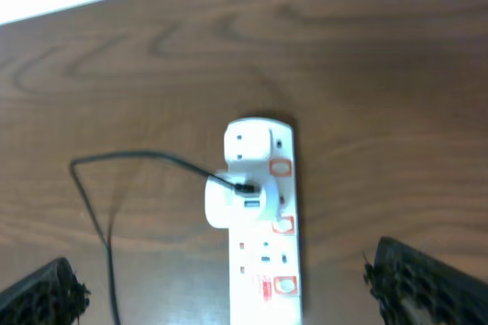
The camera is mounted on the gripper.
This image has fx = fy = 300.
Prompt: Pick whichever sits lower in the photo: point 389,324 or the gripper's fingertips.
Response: Point 389,324.

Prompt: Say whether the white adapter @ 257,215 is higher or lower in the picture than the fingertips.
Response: Higher.

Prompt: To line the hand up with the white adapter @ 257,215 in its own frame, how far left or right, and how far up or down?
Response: 3.8 cm to the right / 7.8 cm down.

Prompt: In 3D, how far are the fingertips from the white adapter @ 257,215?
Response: Roughly 17.0 cm.

